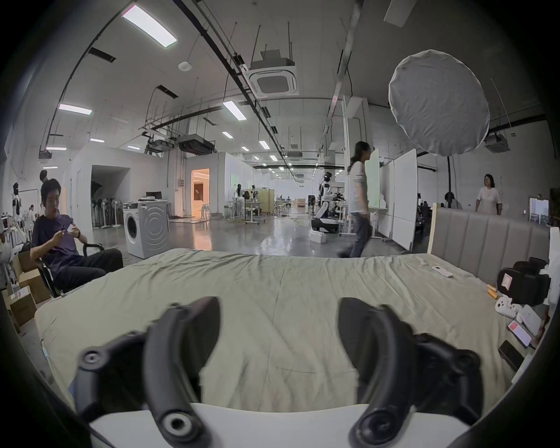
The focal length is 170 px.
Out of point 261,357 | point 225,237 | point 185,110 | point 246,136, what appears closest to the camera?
point 261,357

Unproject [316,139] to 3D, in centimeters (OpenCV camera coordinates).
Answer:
(176.3, -416.6, 730.8)

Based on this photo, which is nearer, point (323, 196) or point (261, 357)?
point (261, 357)

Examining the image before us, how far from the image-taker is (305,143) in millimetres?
7466

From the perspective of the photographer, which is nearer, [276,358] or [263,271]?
[276,358]

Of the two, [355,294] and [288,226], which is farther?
[288,226]

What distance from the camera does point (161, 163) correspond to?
19.752 feet

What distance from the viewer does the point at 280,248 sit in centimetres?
295.0

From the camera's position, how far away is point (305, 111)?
231.98 inches

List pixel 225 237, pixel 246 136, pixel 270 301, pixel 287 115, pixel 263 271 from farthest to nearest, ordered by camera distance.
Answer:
pixel 246 136 → pixel 287 115 → pixel 225 237 → pixel 263 271 → pixel 270 301

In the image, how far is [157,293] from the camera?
50.0cm

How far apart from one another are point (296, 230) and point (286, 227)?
0.402m

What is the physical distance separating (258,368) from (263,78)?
3843 millimetres

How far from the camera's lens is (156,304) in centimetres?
43.7

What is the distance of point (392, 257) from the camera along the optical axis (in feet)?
3.043

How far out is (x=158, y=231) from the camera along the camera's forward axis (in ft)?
7.007

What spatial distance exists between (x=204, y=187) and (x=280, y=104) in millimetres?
4920

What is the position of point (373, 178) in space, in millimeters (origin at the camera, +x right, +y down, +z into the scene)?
(2354, -1176, 3700)

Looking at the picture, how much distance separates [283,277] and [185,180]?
7.905 meters

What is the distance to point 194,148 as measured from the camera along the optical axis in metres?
5.982

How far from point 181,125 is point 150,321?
816.2 cm

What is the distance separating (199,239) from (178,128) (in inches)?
221.64

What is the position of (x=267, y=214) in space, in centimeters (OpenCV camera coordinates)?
(-55.0, -43.3, 726.9)
